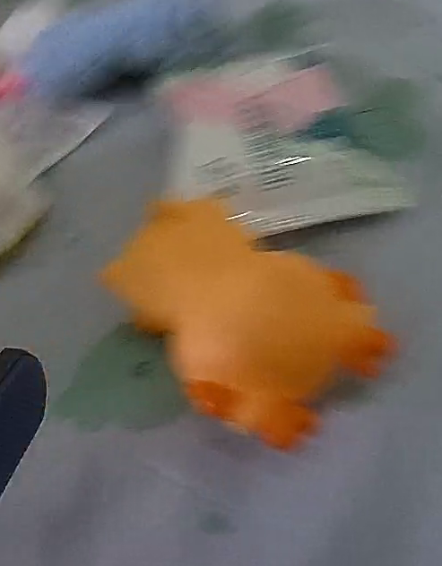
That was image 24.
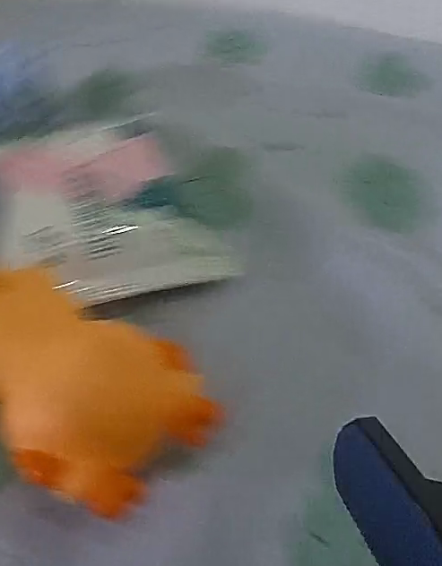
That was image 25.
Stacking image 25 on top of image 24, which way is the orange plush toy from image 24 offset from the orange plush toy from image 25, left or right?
right
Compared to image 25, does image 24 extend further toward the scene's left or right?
left
